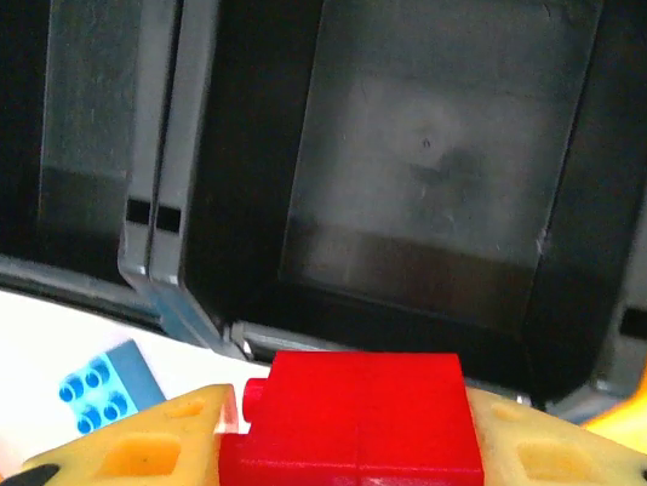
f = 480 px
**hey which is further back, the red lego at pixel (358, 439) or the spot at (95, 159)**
The spot at (95, 159)

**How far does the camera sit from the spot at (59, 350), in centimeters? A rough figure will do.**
24 cm

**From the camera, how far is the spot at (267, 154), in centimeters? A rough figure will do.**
16 cm

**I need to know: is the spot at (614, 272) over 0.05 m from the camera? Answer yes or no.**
Yes

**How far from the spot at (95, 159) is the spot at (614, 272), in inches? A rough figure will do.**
8 in

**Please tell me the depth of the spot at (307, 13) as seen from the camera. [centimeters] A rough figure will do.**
17 cm

